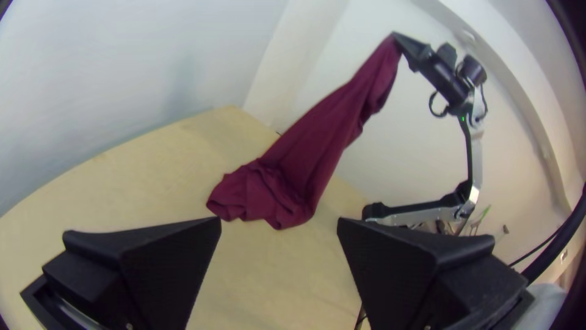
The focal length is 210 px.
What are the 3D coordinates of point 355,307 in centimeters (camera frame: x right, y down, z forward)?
(19.3, 34.4, 41.8)

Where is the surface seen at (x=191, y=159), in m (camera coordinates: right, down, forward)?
(-0.240, -0.026, 0.553)

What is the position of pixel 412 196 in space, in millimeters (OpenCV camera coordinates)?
(1286, 262, 1706)

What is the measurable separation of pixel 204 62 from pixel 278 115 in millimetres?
1192

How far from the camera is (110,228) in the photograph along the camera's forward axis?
0.31 meters

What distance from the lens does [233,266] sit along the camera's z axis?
39.2 cm

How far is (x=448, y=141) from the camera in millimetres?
1354

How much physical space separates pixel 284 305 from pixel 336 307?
13.5 cm

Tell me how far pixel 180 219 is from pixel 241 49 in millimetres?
777

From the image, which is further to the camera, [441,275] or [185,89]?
[185,89]

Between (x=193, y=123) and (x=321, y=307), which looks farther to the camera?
(x=193, y=123)

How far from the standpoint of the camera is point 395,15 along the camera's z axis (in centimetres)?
122.6

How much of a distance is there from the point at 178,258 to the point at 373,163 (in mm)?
1985

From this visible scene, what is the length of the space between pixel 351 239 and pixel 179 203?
43.7 cm

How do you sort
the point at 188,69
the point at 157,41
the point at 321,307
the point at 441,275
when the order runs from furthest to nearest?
the point at 188,69 > the point at 157,41 > the point at 321,307 > the point at 441,275

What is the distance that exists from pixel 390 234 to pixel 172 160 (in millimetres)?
562

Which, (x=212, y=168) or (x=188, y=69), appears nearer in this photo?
(x=212, y=168)

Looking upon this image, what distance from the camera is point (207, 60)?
2.334 feet

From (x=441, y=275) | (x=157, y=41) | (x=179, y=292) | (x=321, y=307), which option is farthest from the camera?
(x=157, y=41)

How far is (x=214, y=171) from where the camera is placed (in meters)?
0.56

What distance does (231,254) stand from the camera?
40.9cm

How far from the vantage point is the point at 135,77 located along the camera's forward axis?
486 mm

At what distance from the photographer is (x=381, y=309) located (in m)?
0.06
